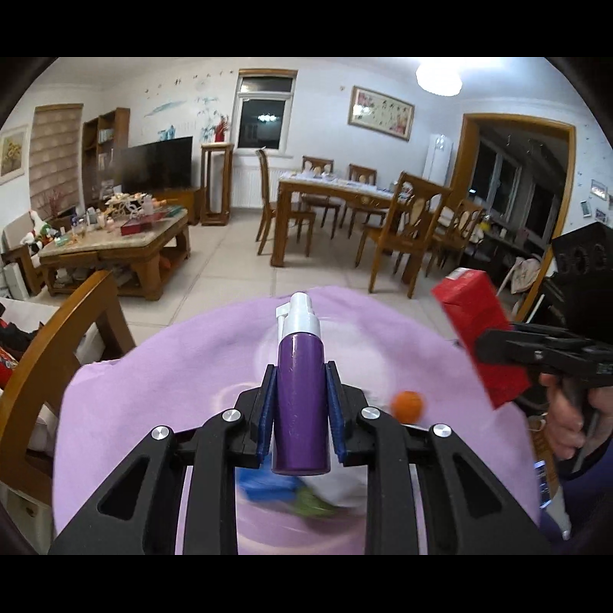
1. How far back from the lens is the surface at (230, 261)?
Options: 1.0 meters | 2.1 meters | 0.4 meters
2.1 meters
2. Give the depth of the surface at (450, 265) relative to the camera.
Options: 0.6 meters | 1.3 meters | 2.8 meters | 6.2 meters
2.8 meters
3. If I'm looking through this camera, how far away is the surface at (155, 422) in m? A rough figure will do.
0.2 meters
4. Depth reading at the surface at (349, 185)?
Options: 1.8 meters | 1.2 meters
1.8 meters
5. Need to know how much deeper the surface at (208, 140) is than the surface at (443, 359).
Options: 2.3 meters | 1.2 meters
2.3 meters
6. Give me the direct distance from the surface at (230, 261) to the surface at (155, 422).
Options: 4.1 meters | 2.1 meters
2.1 meters
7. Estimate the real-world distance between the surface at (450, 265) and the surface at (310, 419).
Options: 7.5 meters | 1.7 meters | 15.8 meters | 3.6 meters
3.6 meters
